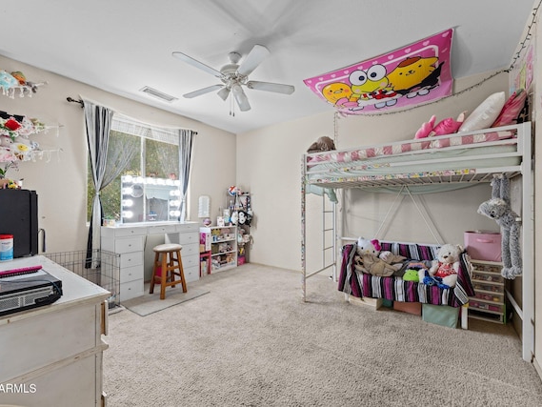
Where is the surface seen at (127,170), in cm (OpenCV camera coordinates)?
(-215, -50, 380)

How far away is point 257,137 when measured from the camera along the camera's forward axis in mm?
5044

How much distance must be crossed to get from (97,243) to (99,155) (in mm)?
1147

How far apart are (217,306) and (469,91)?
154 inches

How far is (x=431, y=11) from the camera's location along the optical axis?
6.47 ft

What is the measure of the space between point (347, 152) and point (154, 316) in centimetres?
270

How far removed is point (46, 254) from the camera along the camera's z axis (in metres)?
2.96

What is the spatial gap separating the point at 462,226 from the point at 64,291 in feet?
12.2

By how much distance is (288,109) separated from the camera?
400 centimetres

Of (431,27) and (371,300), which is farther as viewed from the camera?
(371,300)

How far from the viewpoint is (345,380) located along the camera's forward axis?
173cm

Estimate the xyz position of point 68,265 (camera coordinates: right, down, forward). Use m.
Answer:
(-2.48, 0.76, 3.11)

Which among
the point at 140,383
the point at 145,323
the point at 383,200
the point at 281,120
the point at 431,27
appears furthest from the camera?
the point at 281,120

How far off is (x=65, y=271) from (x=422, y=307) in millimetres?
3049

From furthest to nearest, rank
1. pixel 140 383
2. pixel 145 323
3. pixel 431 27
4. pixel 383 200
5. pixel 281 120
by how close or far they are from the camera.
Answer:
pixel 281 120 → pixel 383 200 → pixel 145 323 → pixel 431 27 → pixel 140 383

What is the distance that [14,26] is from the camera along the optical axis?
2199 mm

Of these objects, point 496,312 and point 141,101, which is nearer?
point 496,312

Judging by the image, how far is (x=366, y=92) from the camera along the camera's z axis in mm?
3141

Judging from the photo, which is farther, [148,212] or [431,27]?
[148,212]

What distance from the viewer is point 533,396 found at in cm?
156

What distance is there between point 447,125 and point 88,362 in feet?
9.99

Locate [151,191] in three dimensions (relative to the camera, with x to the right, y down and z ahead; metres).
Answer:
(-1.92, -0.20, 4.11)

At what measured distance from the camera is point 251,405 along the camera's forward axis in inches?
59.7
